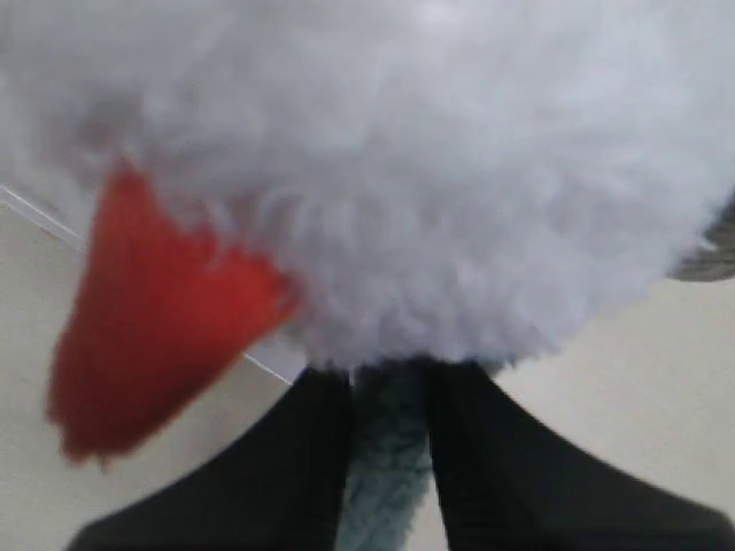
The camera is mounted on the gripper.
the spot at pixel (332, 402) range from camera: 0.093 m
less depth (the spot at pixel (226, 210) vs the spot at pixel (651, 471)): the spot at pixel (226, 210)
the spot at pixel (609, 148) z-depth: 0.061 m
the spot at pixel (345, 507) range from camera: 0.116 m
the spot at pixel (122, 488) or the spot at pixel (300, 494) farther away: the spot at pixel (122, 488)
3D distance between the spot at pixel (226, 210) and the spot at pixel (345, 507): 0.080 m
